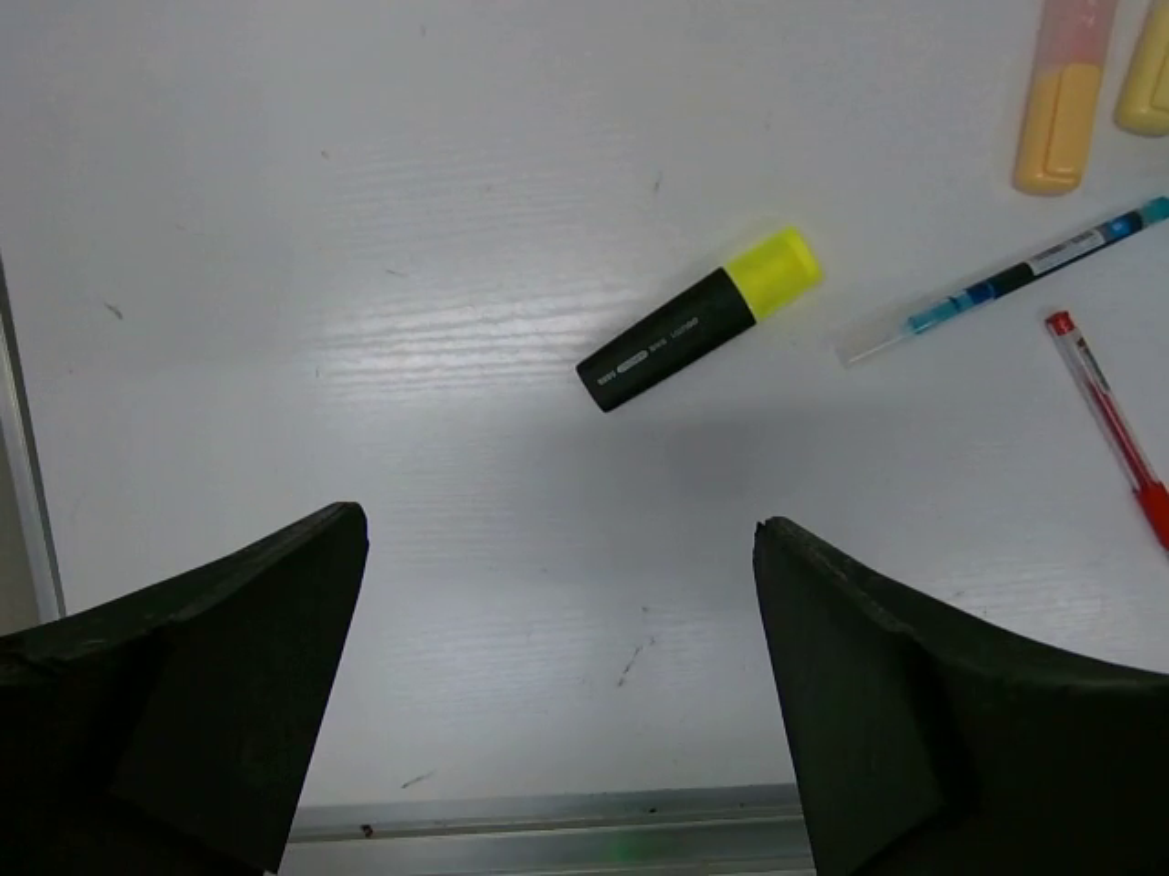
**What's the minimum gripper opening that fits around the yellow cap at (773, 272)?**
Roughly 0.03 m.

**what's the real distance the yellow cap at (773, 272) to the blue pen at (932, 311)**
Roughly 0.07 m.

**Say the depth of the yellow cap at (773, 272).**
It's 0.29 m away.

